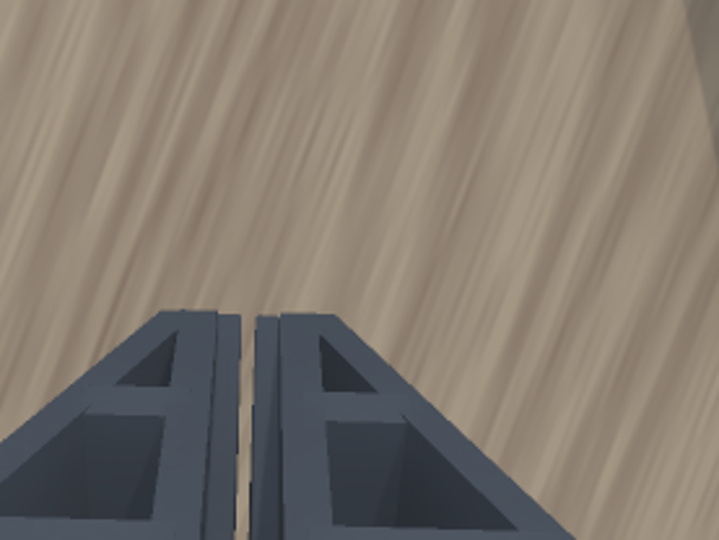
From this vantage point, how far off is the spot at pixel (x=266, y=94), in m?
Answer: 0.118
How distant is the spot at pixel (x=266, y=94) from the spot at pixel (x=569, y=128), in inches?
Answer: 1.1
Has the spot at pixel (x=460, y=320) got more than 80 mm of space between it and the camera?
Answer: yes
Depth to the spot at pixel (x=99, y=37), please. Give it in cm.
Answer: 11.5
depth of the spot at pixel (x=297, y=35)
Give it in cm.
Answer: 11.8
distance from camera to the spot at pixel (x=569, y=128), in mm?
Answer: 123
